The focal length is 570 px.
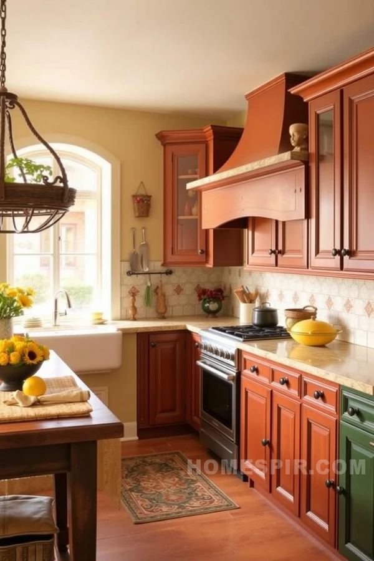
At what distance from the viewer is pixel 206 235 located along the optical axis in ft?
16.0

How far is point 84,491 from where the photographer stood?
204cm

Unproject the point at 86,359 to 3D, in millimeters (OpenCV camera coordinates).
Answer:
(-769, 606, 4406)

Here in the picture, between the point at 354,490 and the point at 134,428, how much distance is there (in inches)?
95.6

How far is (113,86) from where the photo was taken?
4270 millimetres

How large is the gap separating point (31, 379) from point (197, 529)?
4.92 feet

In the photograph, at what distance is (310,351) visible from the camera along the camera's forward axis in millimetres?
3334

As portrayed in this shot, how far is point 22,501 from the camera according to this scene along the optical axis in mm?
2393

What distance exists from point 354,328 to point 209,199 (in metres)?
1.58

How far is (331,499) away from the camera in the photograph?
9.15 feet

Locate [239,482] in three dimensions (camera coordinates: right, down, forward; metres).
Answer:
(0.35, 1.35, 3.82)

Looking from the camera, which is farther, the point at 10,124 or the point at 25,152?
the point at 25,152

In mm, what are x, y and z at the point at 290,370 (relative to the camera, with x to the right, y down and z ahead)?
(571, 496, 3154)

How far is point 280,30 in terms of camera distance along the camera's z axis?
3184mm

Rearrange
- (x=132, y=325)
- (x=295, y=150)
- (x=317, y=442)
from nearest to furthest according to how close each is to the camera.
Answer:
(x=317, y=442) → (x=295, y=150) → (x=132, y=325)

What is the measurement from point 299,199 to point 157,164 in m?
1.96

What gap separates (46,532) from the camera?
2.20 m

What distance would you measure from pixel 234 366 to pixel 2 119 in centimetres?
231

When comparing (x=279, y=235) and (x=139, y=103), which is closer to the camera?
(x=279, y=235)

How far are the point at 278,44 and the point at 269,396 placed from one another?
6.81 feet

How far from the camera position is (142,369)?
4645 mm

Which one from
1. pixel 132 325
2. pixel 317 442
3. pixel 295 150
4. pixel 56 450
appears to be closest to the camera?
pixel 56 450
